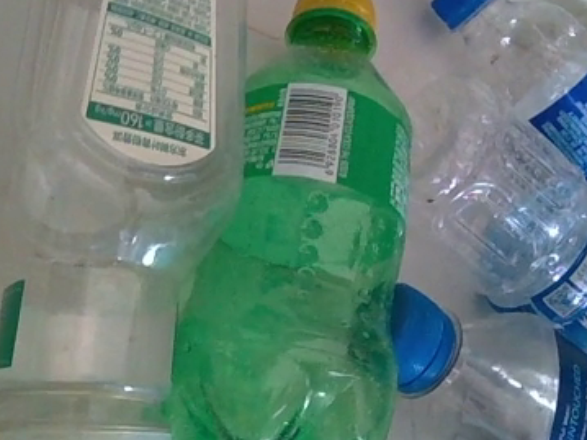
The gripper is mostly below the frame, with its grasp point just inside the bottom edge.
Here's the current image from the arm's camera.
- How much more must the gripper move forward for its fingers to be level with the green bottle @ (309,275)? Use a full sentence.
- For the fingertips to be even with the green bottle @ (309,275), the arm must advance 2.6 in.
